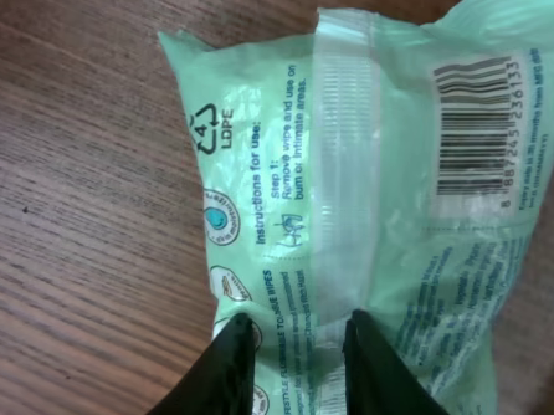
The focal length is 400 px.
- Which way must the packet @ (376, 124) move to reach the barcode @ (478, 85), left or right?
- Right
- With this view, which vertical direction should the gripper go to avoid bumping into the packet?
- Down
